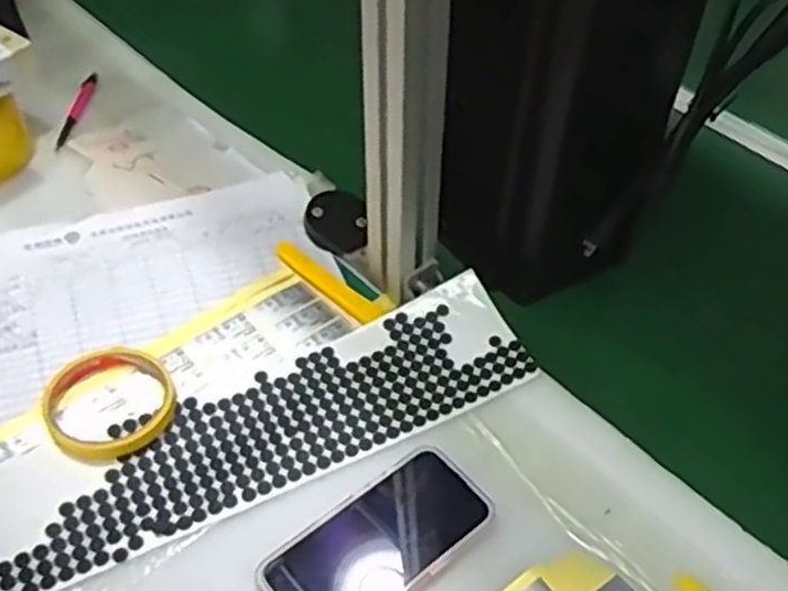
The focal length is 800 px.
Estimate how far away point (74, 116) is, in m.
0.802
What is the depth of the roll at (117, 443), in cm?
57.8
